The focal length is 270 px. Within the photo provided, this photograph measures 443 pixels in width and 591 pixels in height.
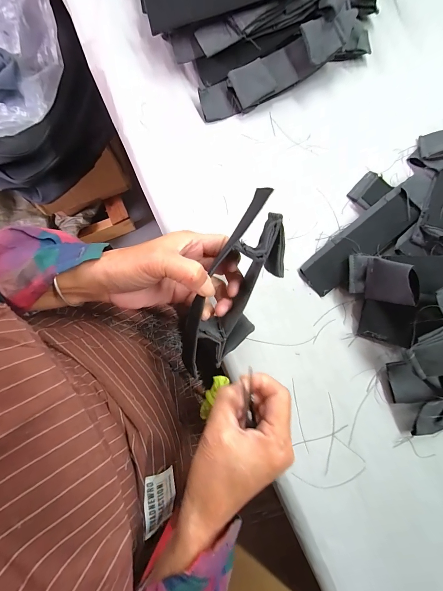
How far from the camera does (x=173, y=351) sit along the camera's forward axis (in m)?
0.382

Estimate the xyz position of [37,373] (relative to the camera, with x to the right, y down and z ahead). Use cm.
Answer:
(-11.5, 4.9, 17.0)

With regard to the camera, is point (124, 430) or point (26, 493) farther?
point (124, 430)

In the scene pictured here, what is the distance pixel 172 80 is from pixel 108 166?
24.67 inches

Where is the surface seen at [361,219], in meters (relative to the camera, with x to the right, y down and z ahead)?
(0.171, -0.092, 0.331)

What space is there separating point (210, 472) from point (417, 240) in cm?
31.4

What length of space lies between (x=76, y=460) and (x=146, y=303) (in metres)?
0.132

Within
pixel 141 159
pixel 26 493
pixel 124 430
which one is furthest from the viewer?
pixel 141 159

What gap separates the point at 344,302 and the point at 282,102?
28.8cm

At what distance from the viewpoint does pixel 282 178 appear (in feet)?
1.164

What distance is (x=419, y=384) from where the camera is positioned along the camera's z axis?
297mm

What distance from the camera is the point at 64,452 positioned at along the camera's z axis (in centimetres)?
16.1

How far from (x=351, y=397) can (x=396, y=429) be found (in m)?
0.058

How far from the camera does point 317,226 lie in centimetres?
34.4

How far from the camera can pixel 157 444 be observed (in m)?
0.274

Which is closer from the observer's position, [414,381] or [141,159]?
[414,381]

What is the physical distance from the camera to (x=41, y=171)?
0.702 m

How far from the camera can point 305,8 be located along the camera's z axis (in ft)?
1.111

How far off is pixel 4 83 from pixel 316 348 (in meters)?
0.905

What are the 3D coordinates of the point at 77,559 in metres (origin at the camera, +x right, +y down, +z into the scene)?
(-0.082, 0.151, 0.155)

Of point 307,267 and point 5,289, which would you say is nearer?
point 5,289

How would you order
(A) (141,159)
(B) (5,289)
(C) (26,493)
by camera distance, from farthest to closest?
(A) (141,159) > (B) (5,289) > (C) (26,493)

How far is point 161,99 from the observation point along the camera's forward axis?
372 mm
